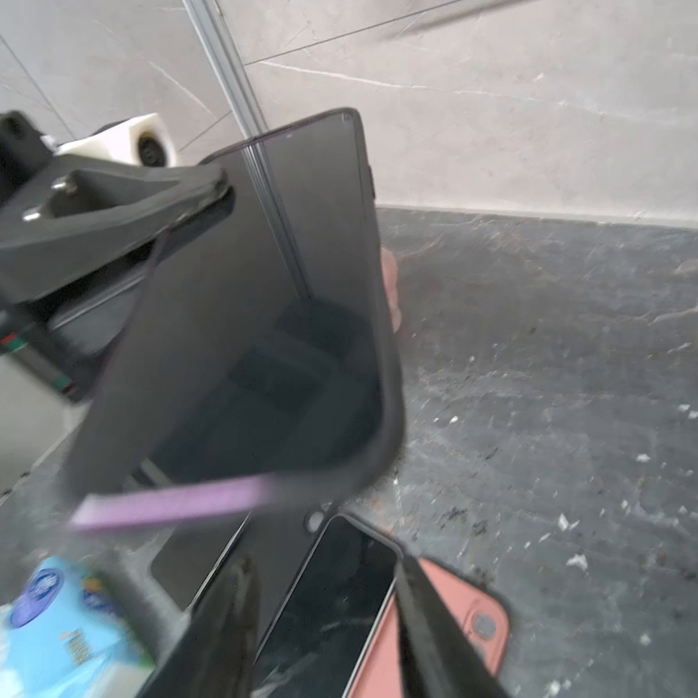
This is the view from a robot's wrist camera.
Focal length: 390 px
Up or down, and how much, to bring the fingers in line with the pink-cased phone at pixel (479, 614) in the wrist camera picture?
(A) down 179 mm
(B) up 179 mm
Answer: A
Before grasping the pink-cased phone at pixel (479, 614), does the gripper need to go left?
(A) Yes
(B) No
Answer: B
